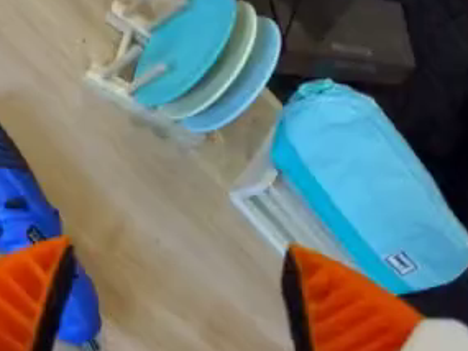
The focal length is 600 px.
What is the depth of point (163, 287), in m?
0.534
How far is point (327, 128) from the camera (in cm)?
51.9
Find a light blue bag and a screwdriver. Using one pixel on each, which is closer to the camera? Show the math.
Light blue bag: at (365, 191), depth ≈ 53.4 cm
Screwdriver: at (7, 205), depth ≈ 43.3 cm
Depths: 43.3 < 53.4
Closer: screwdriver
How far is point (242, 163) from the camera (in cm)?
60.9
